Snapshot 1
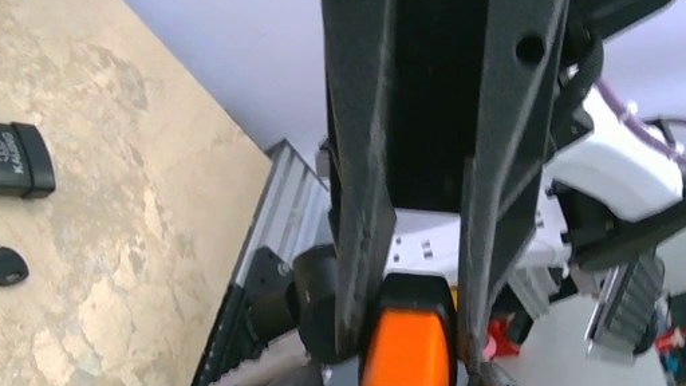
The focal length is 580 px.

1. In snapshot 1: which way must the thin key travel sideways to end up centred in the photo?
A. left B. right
B
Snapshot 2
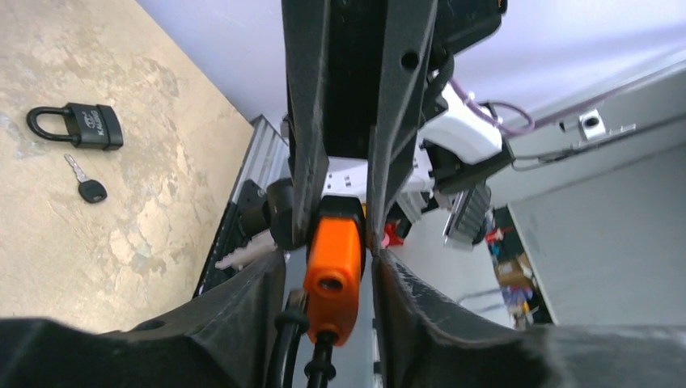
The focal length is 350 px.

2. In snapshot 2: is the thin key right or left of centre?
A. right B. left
B
